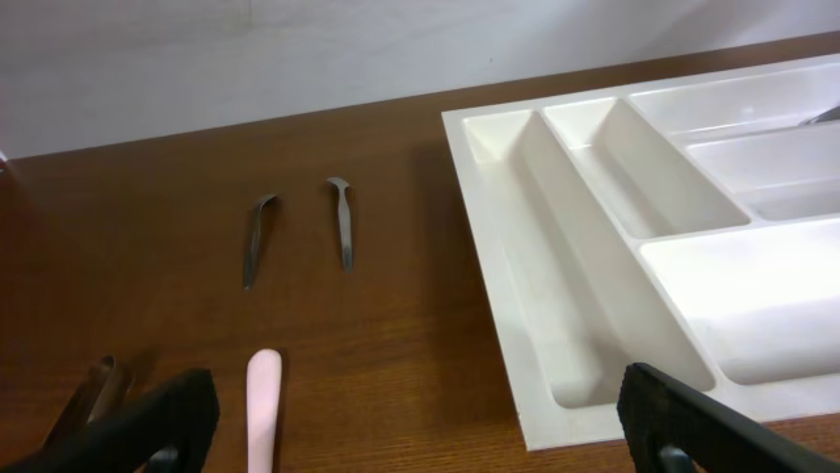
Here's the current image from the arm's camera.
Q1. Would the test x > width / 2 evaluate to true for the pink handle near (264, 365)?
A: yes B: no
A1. B

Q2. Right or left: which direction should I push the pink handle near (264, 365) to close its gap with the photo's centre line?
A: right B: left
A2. A

